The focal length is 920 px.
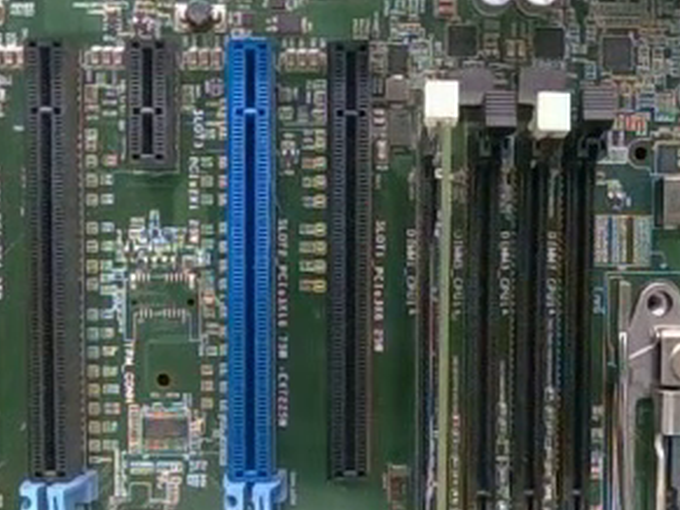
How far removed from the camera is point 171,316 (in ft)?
0.66

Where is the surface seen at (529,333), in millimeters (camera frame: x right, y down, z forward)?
(41, 17, 197)

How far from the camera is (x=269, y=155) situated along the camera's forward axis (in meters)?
0.20

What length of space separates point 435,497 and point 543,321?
0.145ft

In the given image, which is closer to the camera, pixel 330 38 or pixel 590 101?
pixel 590 101

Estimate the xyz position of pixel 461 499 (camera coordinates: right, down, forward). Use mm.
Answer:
(27, 53, 197)

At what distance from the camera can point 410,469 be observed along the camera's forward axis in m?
0.20

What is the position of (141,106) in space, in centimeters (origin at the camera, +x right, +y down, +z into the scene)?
(-4.1, -3.0, 19.6)

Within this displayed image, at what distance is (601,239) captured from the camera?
0.20 m

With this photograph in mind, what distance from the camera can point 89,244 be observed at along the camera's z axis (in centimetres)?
20.2

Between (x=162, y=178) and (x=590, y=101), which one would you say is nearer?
(x=590, y=101)

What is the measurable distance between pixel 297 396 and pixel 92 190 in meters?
0.06

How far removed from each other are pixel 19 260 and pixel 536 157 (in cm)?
11.2

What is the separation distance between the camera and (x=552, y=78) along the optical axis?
19.5 cm

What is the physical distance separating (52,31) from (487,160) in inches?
3.79

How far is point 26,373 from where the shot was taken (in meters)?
0.20

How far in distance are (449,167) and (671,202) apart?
50 millimetres

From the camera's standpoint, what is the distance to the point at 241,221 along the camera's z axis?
19.4 centimetres

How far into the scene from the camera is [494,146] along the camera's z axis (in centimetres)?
19.0
